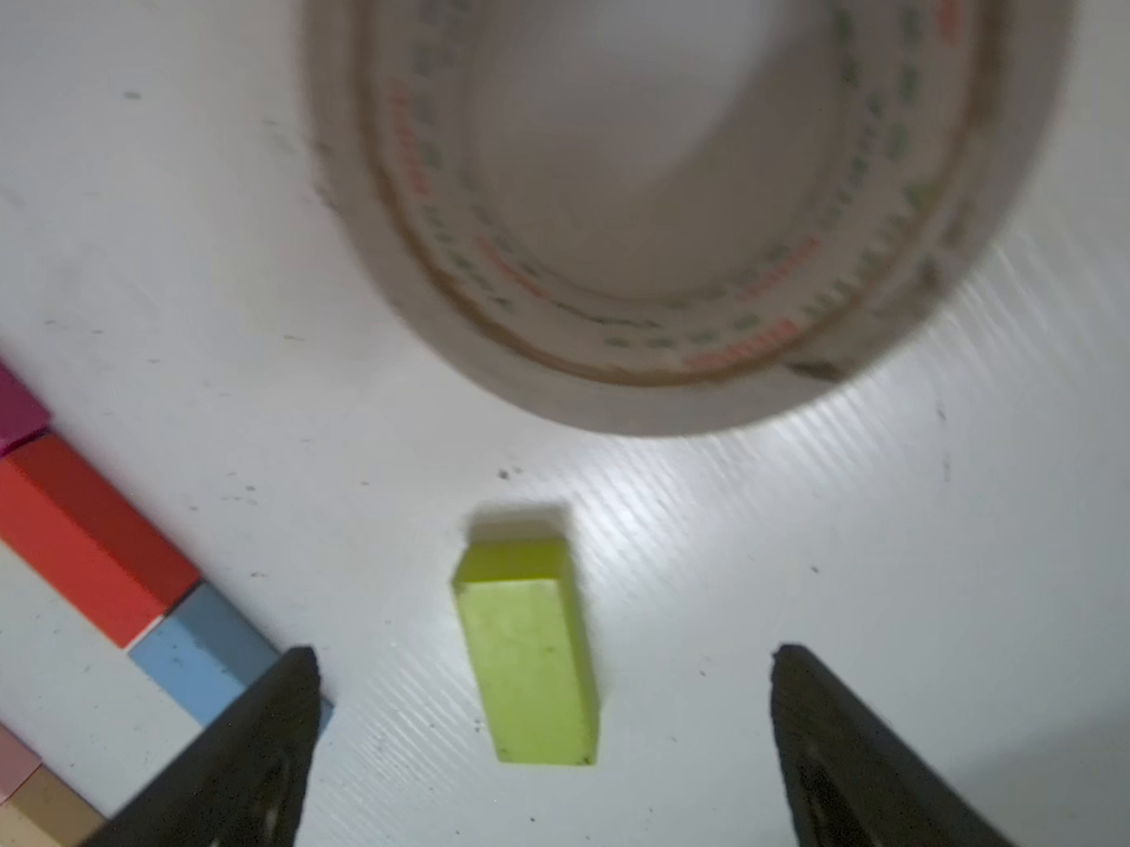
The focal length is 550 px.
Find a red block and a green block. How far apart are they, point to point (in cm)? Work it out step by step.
Red block: pixel (49, 505), depth ≈ 16.0 cm
Green block: pixel (517, 599), depth ≈ 14.1 cm
Offset across the image ≈ 13.9 cm
Depth offset = 16.0 − 14.1 = 1.9 cm
Distance = √(offset across the image² + depth offset²) = √(13.9² + 1.9²) = 14.0 cm
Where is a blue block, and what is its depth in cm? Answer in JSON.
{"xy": [201, 654], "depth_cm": 16.9}
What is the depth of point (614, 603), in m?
0.157
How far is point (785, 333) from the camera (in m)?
0.087
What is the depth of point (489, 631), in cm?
14.6
